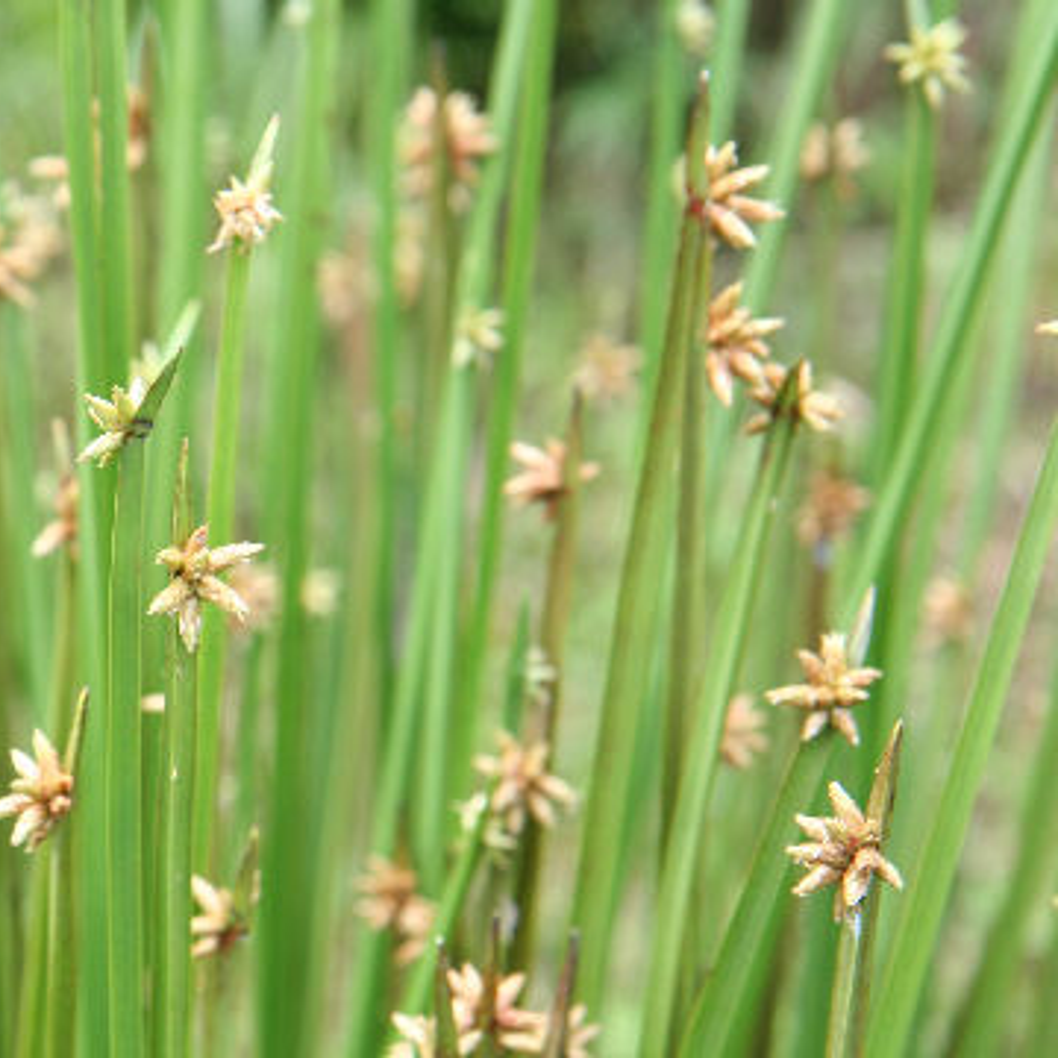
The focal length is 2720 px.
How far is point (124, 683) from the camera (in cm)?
42.7
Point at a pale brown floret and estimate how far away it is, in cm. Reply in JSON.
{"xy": [841, 853], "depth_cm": 42.7}
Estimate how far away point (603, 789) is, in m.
0.512
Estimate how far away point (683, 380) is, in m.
0.474
